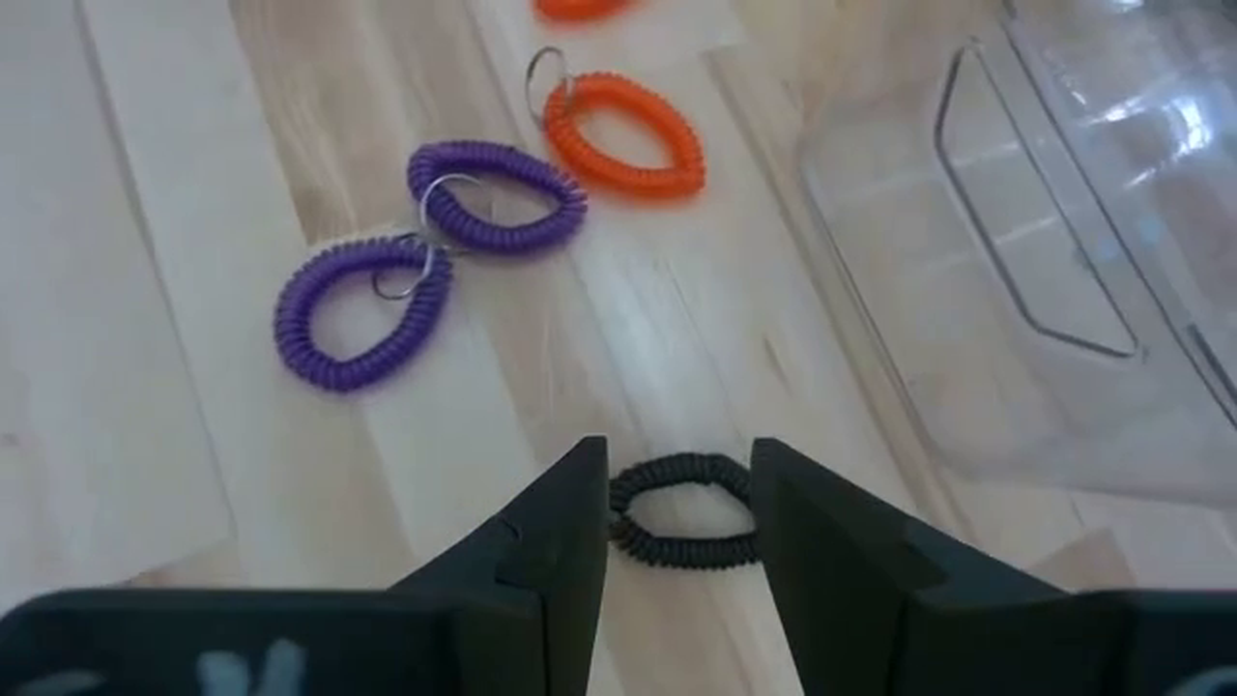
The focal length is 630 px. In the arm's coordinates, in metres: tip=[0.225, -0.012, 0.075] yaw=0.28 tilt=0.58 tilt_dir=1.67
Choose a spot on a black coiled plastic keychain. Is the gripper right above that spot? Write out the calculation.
Black coiled plastic keychain: at (710, 470)
Spot straight below the gripper: (622, 472)
Error right in the picture ≈ 0.027 m
Error up in the picture ≈ 0.001 m
Picture right, in the arm's axes = (cos(yaw), sin(yaw)) = (cos(0.28), sin(0.28)) = (0.961, 0.276)
Picture up, in the arm's axes = (-sin(yaw), cos(yaw)) = (-0.276, 0.961)
Move = error right * picture right + error up * picture up = 0.027 * (0.961, 0.276) + 0.001 * (-0.276, 0.961) = (0.026, 0.008) m
Goal = tip + move = (0.225, -0.012) + (0.026, 0.008) = (0.251, -0.004) m
Distance to move = sqrt(0.026^2 + 0.008^2) = 0.027 m
Lined up (within 0.02 m)? 0.027 >= 0.02, so no
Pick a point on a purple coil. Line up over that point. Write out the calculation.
Purple coil: at (460, 155)
Spot straight below the gripper: (622, 472)
Error right in the picture ≈ -0.054 m
Error up in the picture ≈ 0.102 m
Picture right, in the arm's axes = (cos(yaw), sin(yaw)) = (cos(0.28), sin(0.28)) = (0.961, 0.276)
Picture up, in the arm's axes = (-sin(yaw), cos(yaw)) = (-0.276, 0.961)
Move = error right * picture right + error up * picture up = -0.054 * (0.961, 0.276) + 0.102 * (-0.276, 0.961) = (-0.080, 0.083) m
Goal = tip + move = (0.225, -0.012) + (-0.080, 0.083) = (0.145, 0.071) m
Distance to move = sqrt((-0.080)^2 + 0.083^2) = 0.115 m
Lined up before moving (within 0.02 m)? 0.115 >= 0.02, so no
